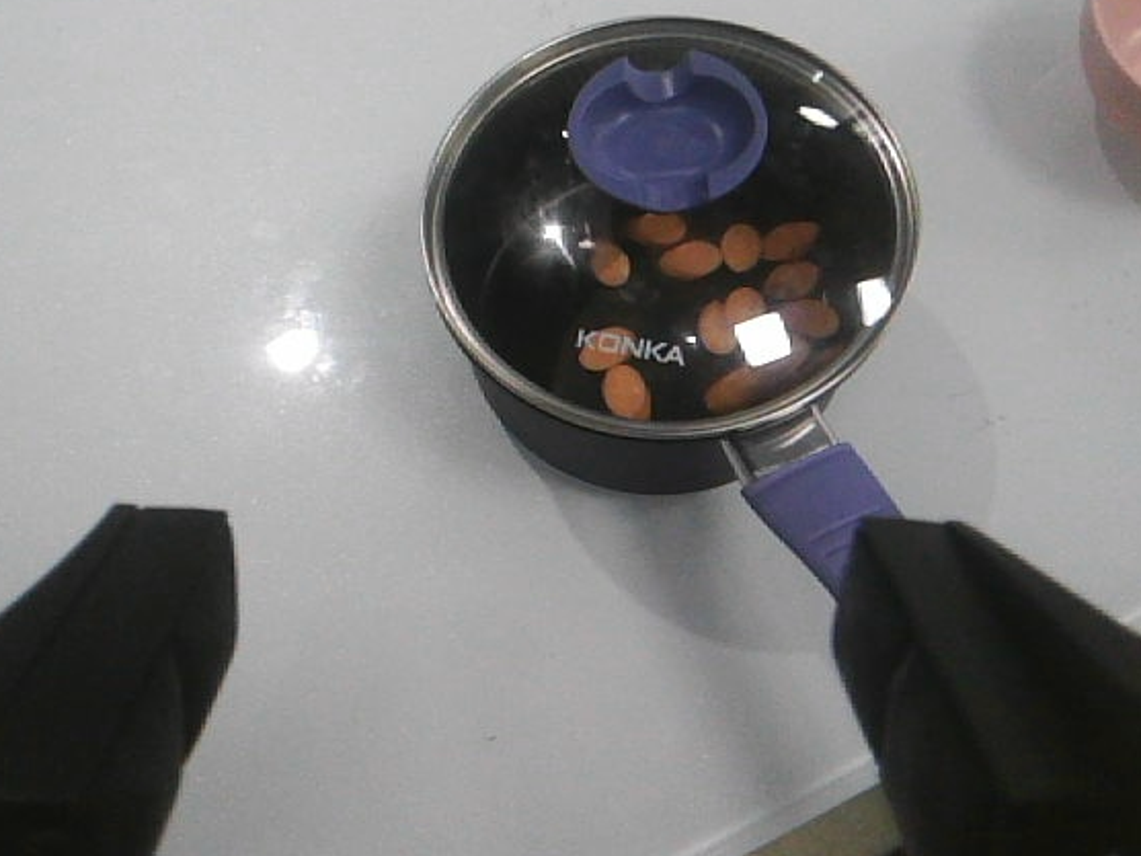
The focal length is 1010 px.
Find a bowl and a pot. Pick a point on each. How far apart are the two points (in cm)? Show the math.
Bowl: pixel (1133, 21), depth ≈ 45.9 cm
Pot: pixel (674, 202), depth ≈ 30.5 cm
Difference in the image plane ≈ 25.0 cm
Depth difference = 45.9 - 30.5 = 15.4 cm
Distance = sqrt(difference in the image plane^2 + depth difference^2) = sqrt(25.0^2 + 15.4^2) = 29.4 cm
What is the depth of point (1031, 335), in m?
0.422
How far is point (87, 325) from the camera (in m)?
0.454
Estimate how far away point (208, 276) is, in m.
0.461
